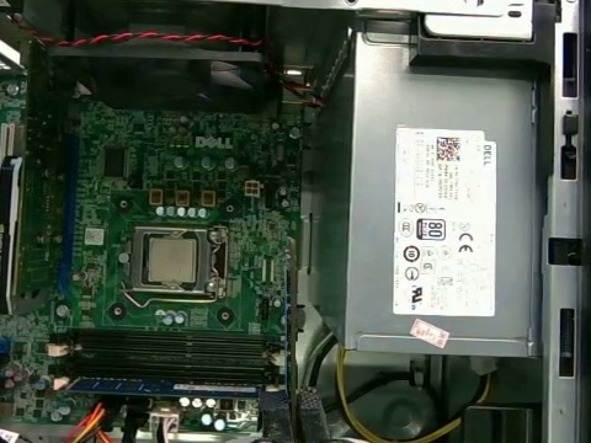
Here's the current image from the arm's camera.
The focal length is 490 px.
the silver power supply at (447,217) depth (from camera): 20.8 cm.
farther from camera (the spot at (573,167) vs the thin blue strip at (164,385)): The thin blue strip at (164,385).
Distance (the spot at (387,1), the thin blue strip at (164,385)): 26.3 cm.
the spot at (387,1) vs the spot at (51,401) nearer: The spot at (387,1).
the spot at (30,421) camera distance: 32.4 cm.
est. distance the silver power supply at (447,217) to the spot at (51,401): 28.9 cm.
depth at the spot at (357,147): 20.7 cm.
